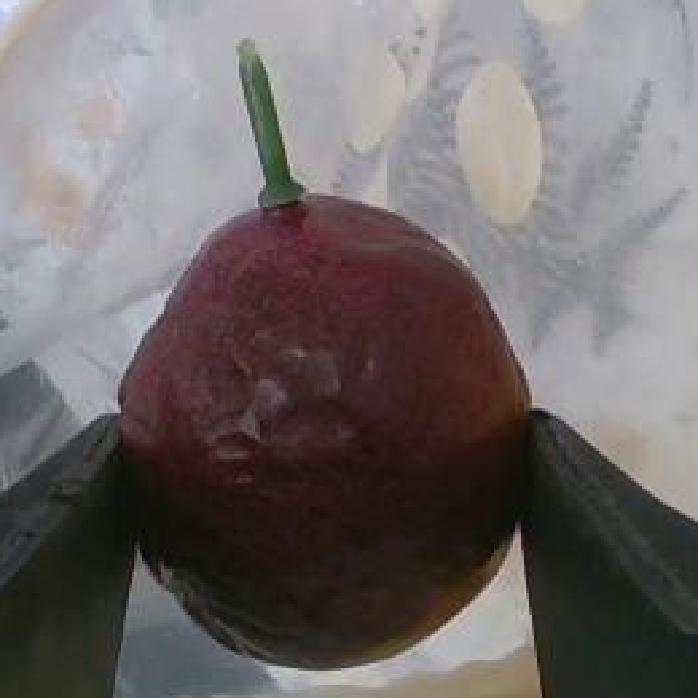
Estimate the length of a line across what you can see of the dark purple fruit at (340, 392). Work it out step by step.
True span ≈ 5.6 cm
Endpoints: (247, 654), (401, 222)
Apparent span = √((401 - 247)² + (654 - 222)²) = 459 px
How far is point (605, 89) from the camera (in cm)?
26.8
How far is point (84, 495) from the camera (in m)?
0.111
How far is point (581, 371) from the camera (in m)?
0.281
